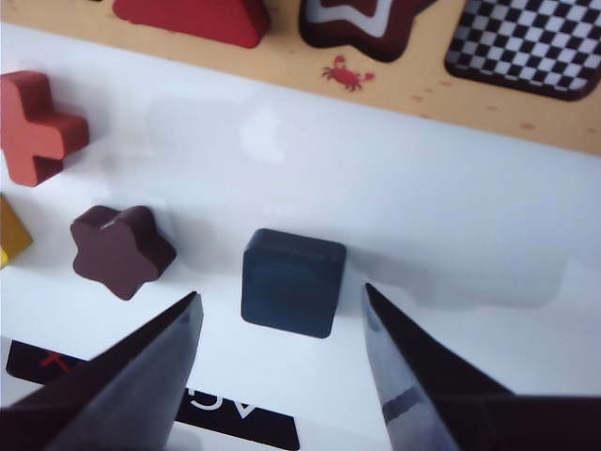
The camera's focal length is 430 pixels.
The real width of the cube is roughly 3 centimeters.
The camera is separated from the counter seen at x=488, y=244 by 13 centimeters.
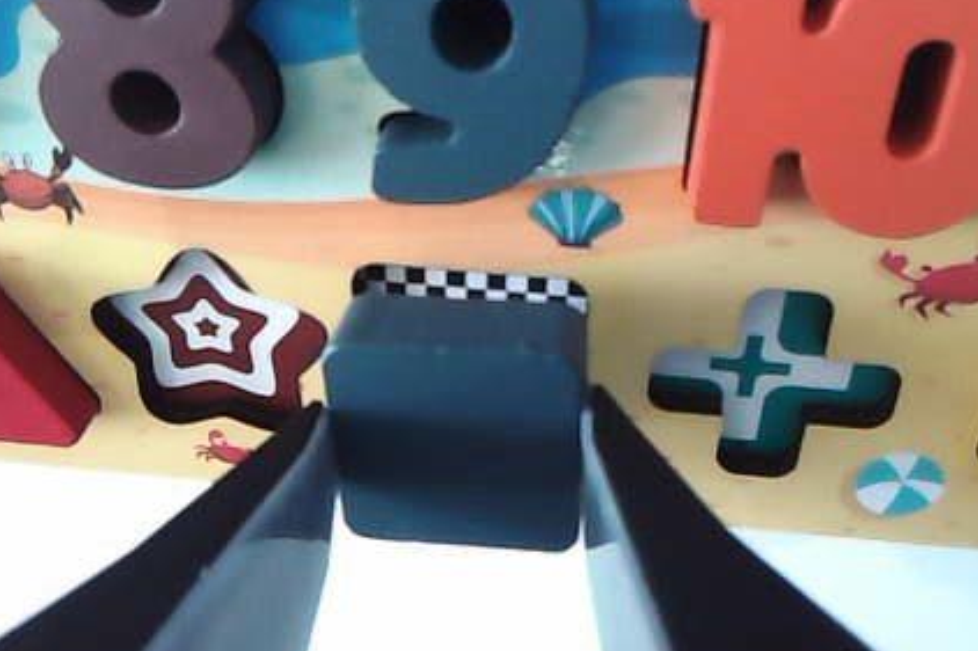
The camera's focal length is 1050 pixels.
The camera is separated from the cube by 13 centimeters.
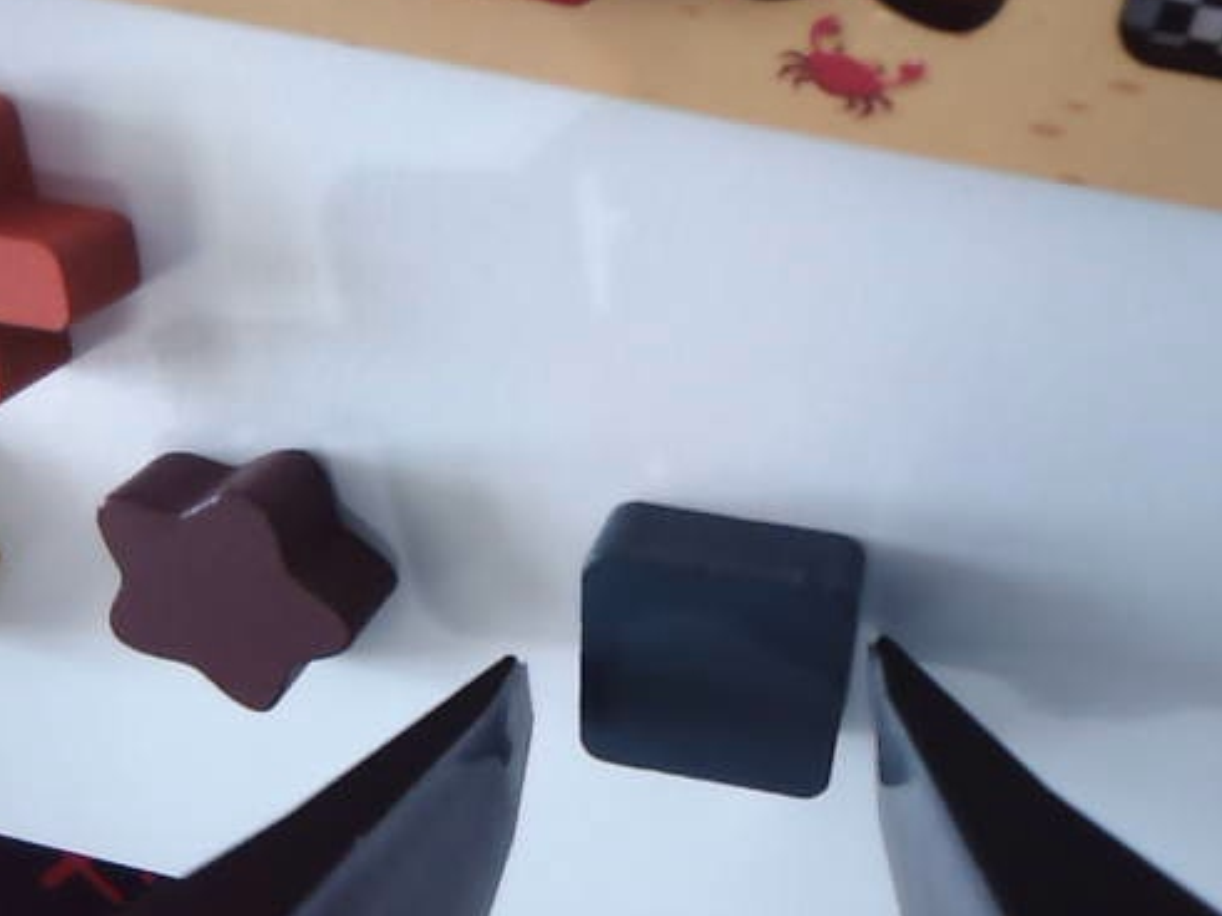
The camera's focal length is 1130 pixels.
The camera is separated from the cube by 13 centimeters.
